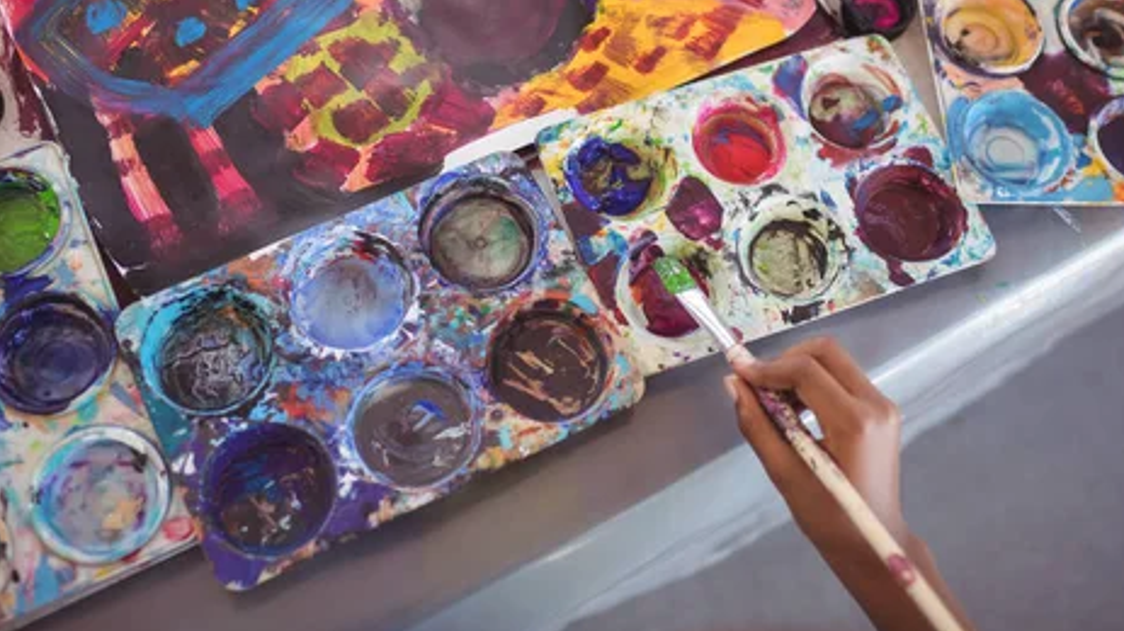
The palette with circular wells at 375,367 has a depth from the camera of 68.1 cm.
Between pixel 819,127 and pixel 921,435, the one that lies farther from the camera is pixel 921,435.
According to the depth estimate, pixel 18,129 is 73.9 cm from the camera.
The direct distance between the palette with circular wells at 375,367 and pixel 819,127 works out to 28.2 cm.
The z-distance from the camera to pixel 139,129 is 73.5 cm.
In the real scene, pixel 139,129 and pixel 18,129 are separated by 6.6 cm, point to point.
